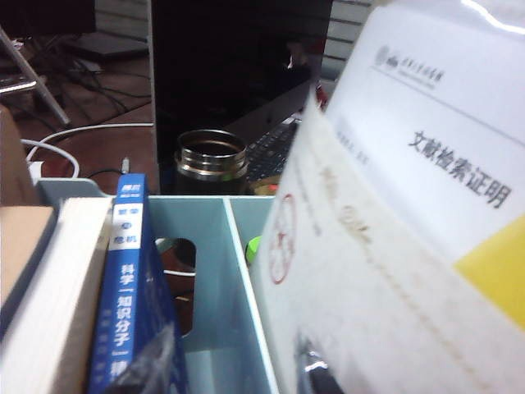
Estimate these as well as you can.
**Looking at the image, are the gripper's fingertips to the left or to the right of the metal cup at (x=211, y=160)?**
Right

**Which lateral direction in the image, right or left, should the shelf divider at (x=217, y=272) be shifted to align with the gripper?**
Right

